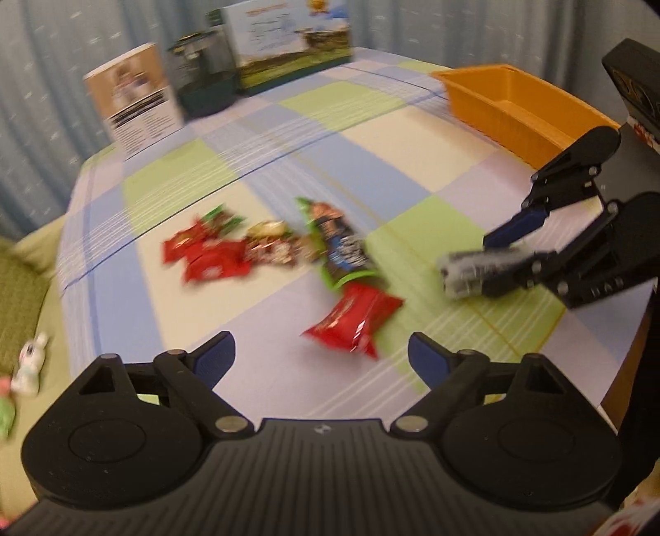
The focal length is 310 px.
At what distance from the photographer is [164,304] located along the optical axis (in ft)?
0.85

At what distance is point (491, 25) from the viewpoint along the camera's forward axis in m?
0.78

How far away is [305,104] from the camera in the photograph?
0.48m

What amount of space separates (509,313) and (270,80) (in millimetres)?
593

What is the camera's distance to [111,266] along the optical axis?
0.30 meters

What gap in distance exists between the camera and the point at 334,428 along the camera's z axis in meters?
0.06

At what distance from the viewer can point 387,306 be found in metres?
0.22

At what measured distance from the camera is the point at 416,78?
517 mm

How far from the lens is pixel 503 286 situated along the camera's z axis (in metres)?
0.19

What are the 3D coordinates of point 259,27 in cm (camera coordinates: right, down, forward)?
(-12.2, -45.3, 46.4)

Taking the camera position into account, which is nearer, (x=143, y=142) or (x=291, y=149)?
(x=291, y=149)

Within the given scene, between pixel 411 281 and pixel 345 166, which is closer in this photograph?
pixel 411 281

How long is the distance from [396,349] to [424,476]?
170 mm

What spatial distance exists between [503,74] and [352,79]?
296 mm

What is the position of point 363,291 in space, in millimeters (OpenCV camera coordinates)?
(28, 21, 214)

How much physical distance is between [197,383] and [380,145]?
0.36 meters

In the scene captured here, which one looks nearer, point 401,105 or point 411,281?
point 411,281

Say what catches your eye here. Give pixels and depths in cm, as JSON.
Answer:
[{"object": "white leaflet box", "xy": [134, 98], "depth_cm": 41.9}, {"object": "milk carton box", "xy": [288, 39], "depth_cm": 51.3}, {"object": "green-edged dark packet", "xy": [340, 247], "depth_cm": 24.1}, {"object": "red packet", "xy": [354, 319], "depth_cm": 19.9}, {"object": "checked tablecloth", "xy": [371, 123], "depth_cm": 41.2}, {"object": "dark jar", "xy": [204, 88], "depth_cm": 48.2}]
